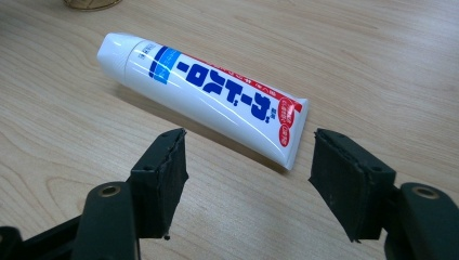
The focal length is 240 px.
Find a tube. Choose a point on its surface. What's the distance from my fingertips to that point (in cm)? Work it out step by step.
Where the fingertips would meet: pixel (247, 143), depth ≈ 11.2 cm
Tube: pixel (200, 90), depth ≈ 15.5 cm
Ahead = object depth − fingertip depth = 15.5 − 11.2 = 4.3 cm
Right of the fingertips ≈ -2.7 cm
Down from the fingertips ≈ -3.2 cm
Straight-line distance = √(ahead² + right² + down²) = √(4.3² + (-2.7)² + (-3.2)²) = 6.0 cm
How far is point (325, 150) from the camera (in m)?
0.089
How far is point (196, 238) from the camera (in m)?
0.131
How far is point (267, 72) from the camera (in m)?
0.207
